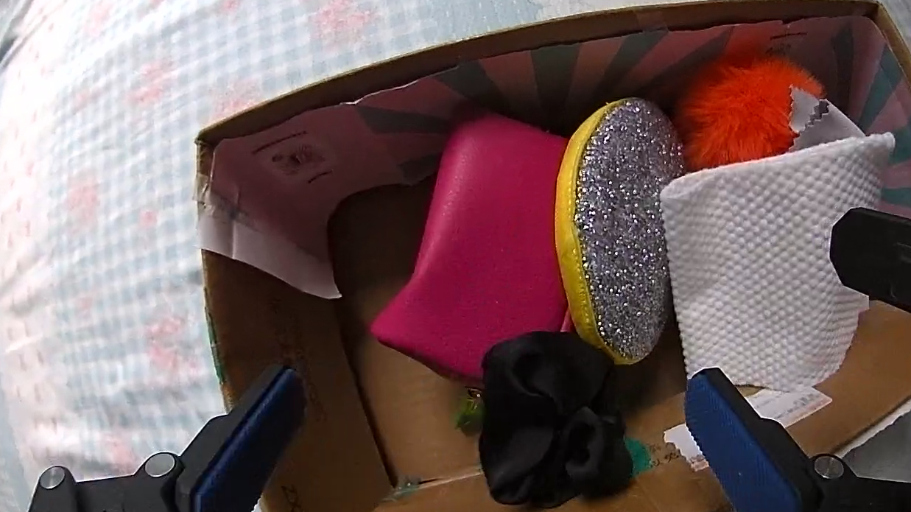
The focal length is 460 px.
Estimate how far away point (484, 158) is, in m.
0.15
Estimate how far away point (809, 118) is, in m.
0.14
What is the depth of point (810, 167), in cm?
12.7
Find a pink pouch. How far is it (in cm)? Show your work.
Pixel: (486, 280)
Edges: (447, 374), (547, 133)
Apparent size = sqrt((547 - 447)^2 + (374 - 133)^2) = 261 px
Real size: about 8.9 cm
Distance from the camera = focal length * real size / apparent size = 460 * 8.9 / 261 = 15.7 cm
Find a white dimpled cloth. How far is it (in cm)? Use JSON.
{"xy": [764, 310], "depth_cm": 14.9}
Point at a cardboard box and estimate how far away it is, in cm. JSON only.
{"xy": [375, 496], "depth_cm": 17.8}
